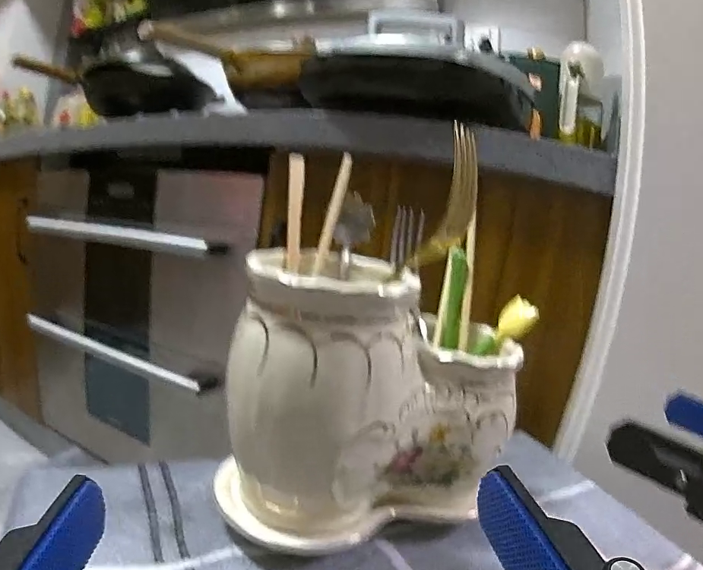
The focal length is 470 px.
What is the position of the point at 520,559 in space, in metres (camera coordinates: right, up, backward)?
(0.038, -0.057, -0.084)

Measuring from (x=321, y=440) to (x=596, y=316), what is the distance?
0.347 meters

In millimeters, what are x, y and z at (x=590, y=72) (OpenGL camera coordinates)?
(297, 267, -481)

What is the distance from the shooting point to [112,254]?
75.6 centimetres

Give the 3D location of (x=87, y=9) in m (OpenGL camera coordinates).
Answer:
(-0.872, 1.020, -1.255)

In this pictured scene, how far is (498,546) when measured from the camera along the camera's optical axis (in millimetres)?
95

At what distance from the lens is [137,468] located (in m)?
0.267

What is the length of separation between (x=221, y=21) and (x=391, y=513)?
1.386 m

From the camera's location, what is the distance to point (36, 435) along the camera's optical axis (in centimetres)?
96.1

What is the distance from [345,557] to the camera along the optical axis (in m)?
0.232

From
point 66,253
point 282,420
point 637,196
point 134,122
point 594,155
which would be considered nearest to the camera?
point 282,420

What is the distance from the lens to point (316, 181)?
0.600 m

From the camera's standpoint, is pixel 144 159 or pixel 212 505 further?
pixel 144 159

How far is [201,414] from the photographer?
719mm

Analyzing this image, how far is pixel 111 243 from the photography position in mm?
754

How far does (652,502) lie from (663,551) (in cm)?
12.5

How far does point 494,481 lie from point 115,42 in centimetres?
181.3

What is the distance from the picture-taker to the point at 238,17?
1.174m

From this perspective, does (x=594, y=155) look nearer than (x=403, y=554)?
No

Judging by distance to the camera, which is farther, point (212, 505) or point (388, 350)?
point (212, 505)

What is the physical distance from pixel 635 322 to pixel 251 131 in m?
0.505

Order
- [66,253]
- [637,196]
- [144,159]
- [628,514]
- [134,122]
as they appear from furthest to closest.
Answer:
[66,253], [144,159], [134,122], [637,196], [628,514]

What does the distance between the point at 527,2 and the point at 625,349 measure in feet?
3.190
